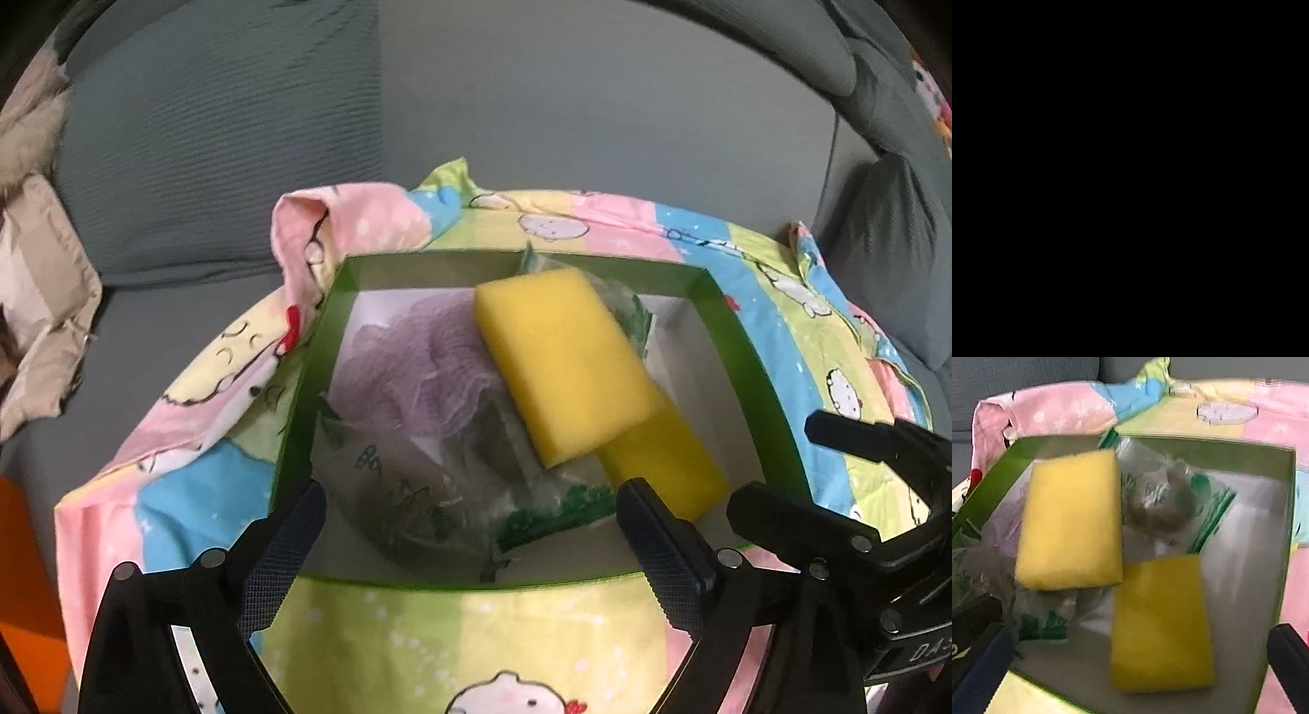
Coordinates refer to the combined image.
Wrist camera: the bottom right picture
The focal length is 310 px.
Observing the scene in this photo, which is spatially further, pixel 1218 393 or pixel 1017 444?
pixel 1218 393

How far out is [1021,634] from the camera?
21.2 cm

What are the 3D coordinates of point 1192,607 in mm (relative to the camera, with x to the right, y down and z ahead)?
(40, 47, 191)

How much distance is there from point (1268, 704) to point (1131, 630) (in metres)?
0.107

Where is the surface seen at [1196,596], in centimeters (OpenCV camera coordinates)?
(4.3, 4.0, 19.5)

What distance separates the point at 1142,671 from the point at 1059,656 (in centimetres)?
7.5

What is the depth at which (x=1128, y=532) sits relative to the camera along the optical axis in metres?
0.241

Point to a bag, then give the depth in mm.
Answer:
(1166, 499), 217 mm

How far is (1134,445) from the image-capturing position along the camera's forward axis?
0.248 m

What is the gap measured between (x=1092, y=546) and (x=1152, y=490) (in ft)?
0.222

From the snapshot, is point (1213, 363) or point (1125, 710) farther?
point (1213, 363)

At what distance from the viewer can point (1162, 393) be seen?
0.438 meters

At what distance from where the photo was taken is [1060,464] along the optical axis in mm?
210

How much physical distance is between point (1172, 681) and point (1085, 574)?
0.084 metres

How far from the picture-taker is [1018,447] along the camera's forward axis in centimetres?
30.6

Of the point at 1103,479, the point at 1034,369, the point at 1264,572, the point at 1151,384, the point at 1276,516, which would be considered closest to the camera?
the point at 1103,479

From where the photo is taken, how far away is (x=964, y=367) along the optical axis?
1.149ft

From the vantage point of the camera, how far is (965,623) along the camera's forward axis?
4.71 inches
